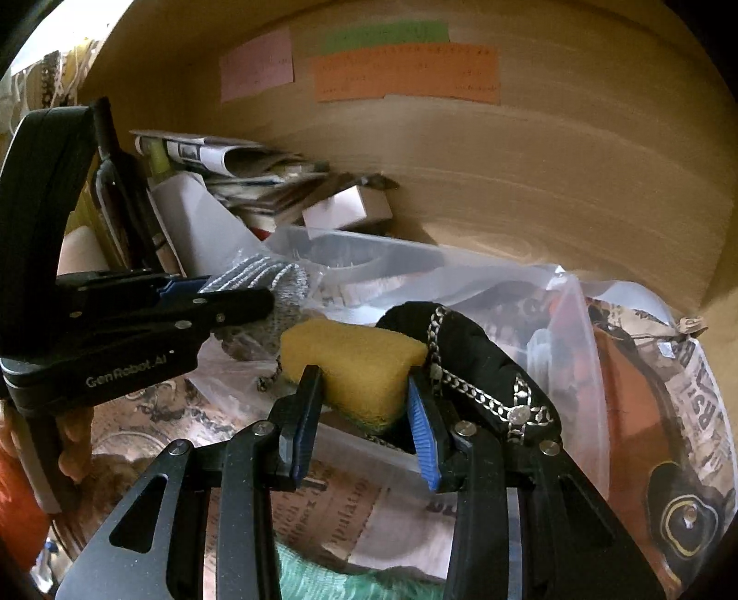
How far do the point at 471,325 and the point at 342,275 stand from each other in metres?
0.18

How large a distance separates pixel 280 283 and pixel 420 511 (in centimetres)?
15.8

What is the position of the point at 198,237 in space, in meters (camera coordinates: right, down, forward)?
(-0.174, -0.073, 0.260)

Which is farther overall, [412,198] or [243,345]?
[412,198]

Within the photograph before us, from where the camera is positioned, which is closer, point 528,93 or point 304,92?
point 528,93

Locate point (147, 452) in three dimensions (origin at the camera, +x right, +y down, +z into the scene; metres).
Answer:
(-0.168, 0.114, 0.152)

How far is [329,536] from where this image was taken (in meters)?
0.12

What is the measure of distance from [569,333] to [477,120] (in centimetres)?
20.9

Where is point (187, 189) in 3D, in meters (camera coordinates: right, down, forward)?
(-0.190, -0.126, 0.247)

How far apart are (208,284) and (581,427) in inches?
8.58

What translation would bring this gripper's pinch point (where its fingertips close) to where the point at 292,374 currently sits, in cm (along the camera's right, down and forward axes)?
(-3.5, -0.3, 0.2)

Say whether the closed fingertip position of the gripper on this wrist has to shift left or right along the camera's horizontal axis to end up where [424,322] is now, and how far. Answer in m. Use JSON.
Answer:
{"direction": "right", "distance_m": 0.028}

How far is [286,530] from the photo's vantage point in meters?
0.12

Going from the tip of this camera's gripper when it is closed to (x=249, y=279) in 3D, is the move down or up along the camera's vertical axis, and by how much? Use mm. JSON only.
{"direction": "up", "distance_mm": 52}

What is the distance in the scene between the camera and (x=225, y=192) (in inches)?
9.94

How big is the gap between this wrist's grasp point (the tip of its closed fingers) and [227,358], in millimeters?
84

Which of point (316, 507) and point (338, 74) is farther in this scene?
point (338, 74)

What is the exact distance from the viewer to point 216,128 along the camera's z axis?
13.92 inches

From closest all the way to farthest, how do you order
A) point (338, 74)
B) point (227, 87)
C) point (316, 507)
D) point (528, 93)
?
1. point (316, 507)
2. point (528, 93)
3. point (338, 74)
4. point (227, 87)

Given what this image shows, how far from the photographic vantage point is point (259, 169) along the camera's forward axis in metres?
0.28

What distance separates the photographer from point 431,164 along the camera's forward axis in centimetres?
26.8

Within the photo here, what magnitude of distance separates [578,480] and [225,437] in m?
0.20

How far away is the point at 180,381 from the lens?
21.1 centimetres

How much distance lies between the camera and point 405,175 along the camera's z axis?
0.29 meters

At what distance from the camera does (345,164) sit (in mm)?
312

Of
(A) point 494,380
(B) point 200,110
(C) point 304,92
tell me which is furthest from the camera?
(B) point 200,110

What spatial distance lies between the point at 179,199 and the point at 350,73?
233 mm
